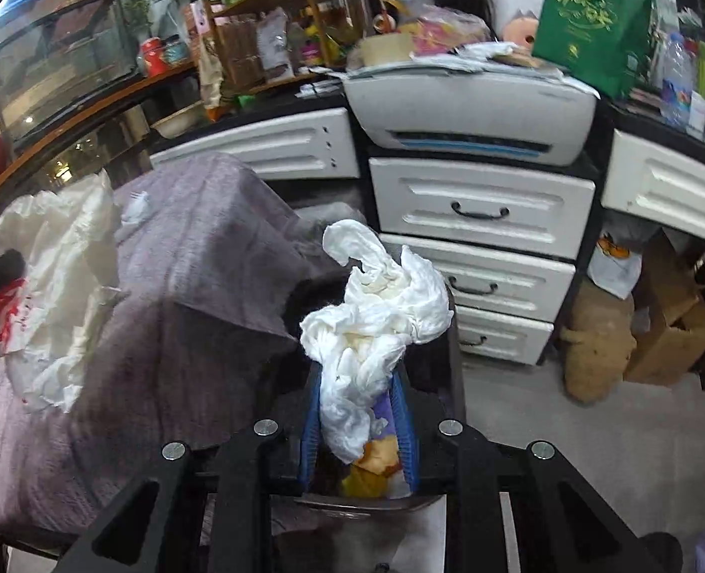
**which one is more distant point (292, 514) or point (169, 99)**
Point (169, 99)

**is point (516, 157) nearer to camera compared to point (177, 430)**
No

**Depth to point (539, 209), please. Report lengths in millimetres. Roughly is fine.**
470 mm

**Based on this photo, what's the distance between point (292, 514) and point (169, 99)? Report lengths in millimetres. Roughly is fine.**
1679 mm

**Can you tell me which is farther away, point (509, 260) or point (175, 264)?**
Point (509, 260)

